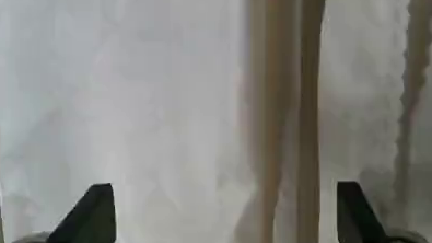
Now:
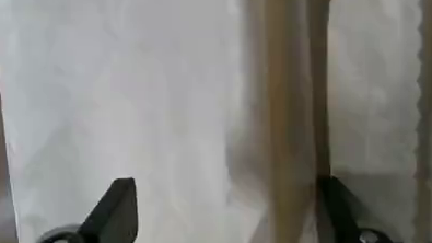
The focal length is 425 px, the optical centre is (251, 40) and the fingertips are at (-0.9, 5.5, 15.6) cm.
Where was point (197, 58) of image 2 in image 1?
[195, 49]
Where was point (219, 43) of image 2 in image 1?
[218, 35]
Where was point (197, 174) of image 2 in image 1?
[190, 161]
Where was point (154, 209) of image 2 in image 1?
[144, 196]
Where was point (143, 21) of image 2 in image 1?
[143, 12]
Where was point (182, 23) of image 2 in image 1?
[182, 16]
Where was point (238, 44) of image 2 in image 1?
[238, 40]
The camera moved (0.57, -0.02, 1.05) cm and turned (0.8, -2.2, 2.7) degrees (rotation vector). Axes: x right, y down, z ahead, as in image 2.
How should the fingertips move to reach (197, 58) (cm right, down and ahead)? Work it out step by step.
In image 1: (195, 49)
Lens distortion: small
Corrected for the turn = (195, 49) rotated by (-0.8, 2.2, -2.7) degrees = (212, 57)
Shift in x = 212 - 197 = 15 px
Pixels from centre = 212 - 251 = -39 px
Depth = (focal length · move right - pixels from centre · move ahead) / shift = (425 · 0.57 - (-39) · 1.05) / 15 = (242.25 - (-40.95)) / 15 = 283.2 / 15 = 18.9 cm
Right of the camera = (x - centre x) · depth / focal length = (197 - 251) · 18.9 / 425 = -2.4 cm
Down from the camera = (y - centre y) · depth / focal length = (58 - 40) · 18.9 / 425 = 0.8 cm
From the fingertips = (right, down, depth) - fingertips = (-2.4, 0.8, 18.9) - (-0.9, 5.5, 15.6) = (-1.5, -4.7, 3.3) cm
Would the fingertips close on that exact spot? no
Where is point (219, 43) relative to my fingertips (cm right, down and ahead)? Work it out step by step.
In image 1: (218, 35)
Lens distortion: small
Corrected for the turn = (218, 35) rotated by (-0.8, 2.2, -2.7) degrees = (234, 42)
Shift in x = 234 - 219 = 15 px
Pixels from centre = 234 - 251 = -17 px
Depth = (focal length · move right - pixels from centre · move ahead) / shift = (425 · 0.57 - (-17) · 1.05) / 15 = (242.25 - (-17.85)) / 15 = 260.1 / 15 = 17.3 cm
Right of the camera = (x - centre x) · depth / focal length = (219 - 251) · 17.3 / 425 = -1.3 cm
Down from the camera = (y - centre y) · depth / focal length = (43 - 40) · 17.3 / 425 = 0.1 cm
From the fingertips = (right, down, depth) - fingertips = (-1.3, 0.1, 17.3) - (-0.9, 5.5, 15.6) = (-0.4, -5.4, 1.7) cm
Would the fingertips close on that exact spot? no
